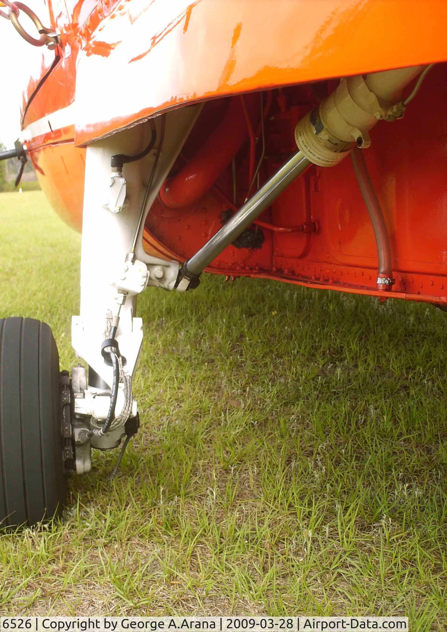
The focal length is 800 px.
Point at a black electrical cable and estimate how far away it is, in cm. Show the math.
Position in the image: (112, 395)
Opposite edges: (101, 435), (114, 350)
Size in the image = √((114 - 101)² + (435 - 350)²) = 86 px
Actual size ≈ 16.5 cm
Depth = focal length · actual size / size in the image = 800 · 16.5 / 86 = 153.5 cm
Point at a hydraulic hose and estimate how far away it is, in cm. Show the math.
Position in the image: (375, 219)
Opposite edges: (356, 147), (390, 289)
Size in the image = √((390 - 356)² + (289 - 147)²) = 146 px
Actual size ≈ 29.0 cm
Depth = focal length · actual size / size in the image = 800 · 29.0 / 146 = 158.9 cm
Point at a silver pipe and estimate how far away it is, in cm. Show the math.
Position in the image: (247, 213)
Opposite edges: (184, 275), (305, 157)
Size in the image = √((305 - 184)² + (275 - 157)²) = 169 px
Actual size ≈ 33.1 cm
Depth = focal length · actual size / size in the image = 800 · 33.1 / 169 = 156.7 cm
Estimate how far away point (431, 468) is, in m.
1.82
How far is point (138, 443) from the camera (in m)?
1.95
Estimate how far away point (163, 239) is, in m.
2.03
